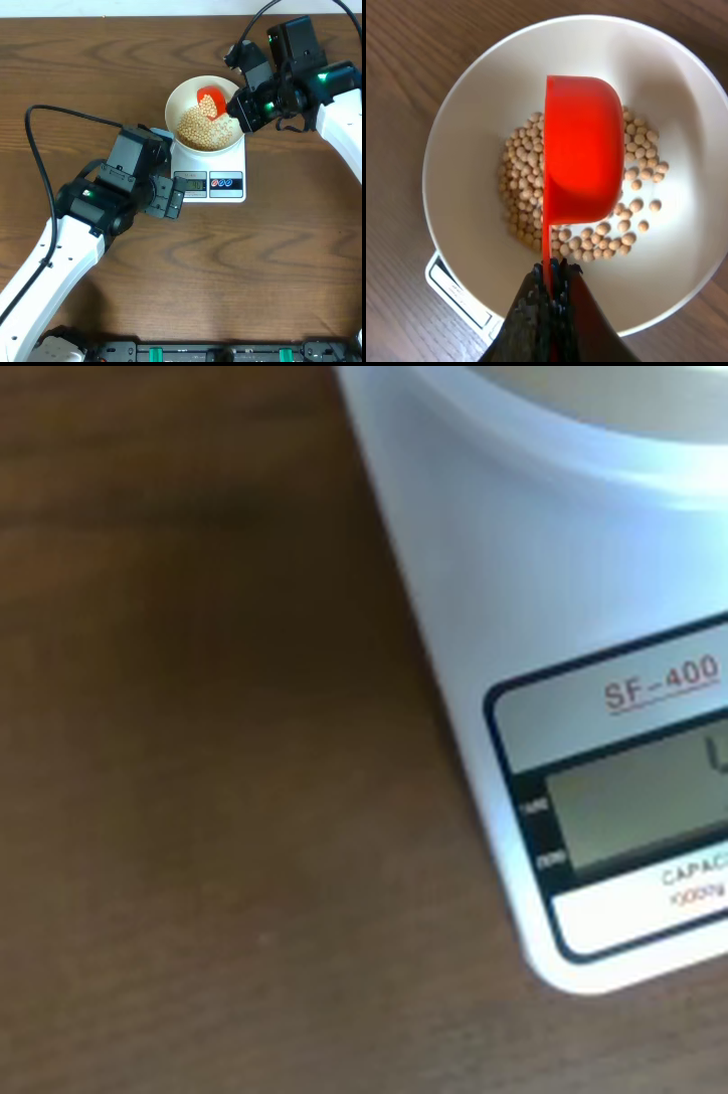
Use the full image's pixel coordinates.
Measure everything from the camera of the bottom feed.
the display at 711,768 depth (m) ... 0.217
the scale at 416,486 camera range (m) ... 0.225
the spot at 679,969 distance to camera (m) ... 0.229
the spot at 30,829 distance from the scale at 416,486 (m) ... 0.103
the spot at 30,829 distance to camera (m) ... 0.243
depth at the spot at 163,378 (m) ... 0.258
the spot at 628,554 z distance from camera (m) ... 0.220
